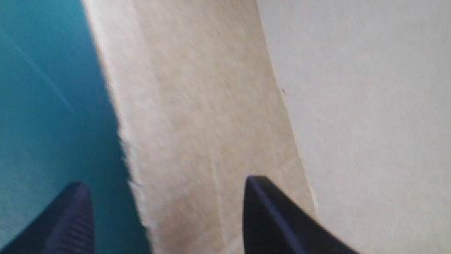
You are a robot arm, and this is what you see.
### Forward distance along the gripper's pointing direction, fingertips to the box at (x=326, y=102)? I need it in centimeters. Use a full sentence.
To be level with the box at (x=326, y=102), the gripper must still advance 12.0 centimeters.

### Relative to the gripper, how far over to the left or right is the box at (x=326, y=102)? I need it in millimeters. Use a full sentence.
The off-center distance of the box at (x=326, y=102) from the gripper centerline is 87 millimeters to the right.

